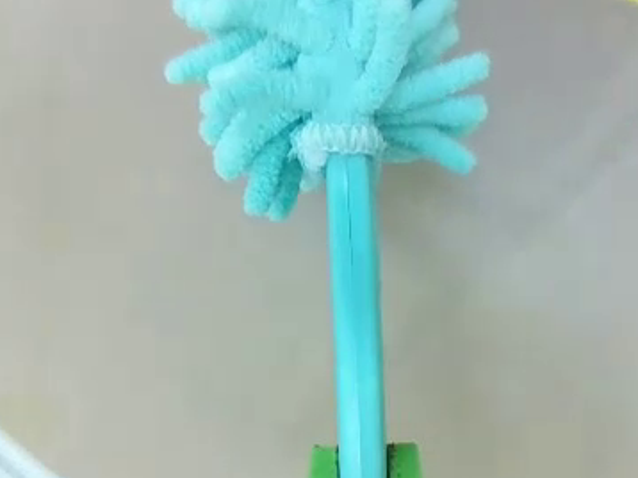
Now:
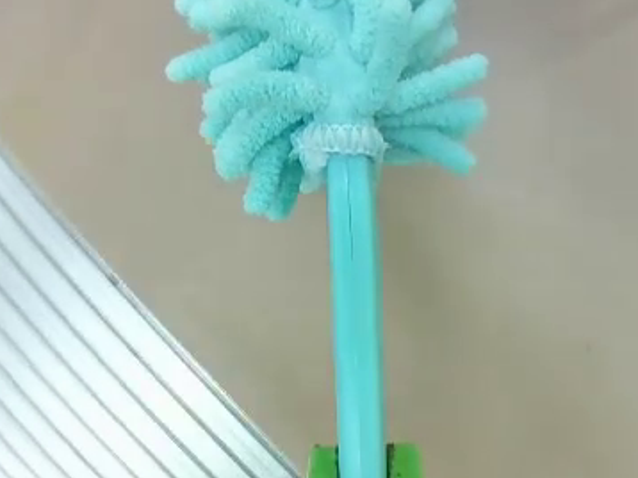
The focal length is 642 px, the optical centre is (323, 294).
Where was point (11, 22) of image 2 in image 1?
out of view
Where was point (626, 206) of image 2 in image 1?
out of view
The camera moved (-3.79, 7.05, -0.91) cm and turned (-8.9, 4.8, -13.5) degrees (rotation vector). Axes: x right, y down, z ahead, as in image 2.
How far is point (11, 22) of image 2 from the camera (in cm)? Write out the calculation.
Same point in image 1: out of view, so can't triangulate
Depth ≈ 33.1 cm
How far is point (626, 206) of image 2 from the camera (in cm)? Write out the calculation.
Same point in image 1: out of view, so can't triangulate
Depth ≈ 32.1 cm
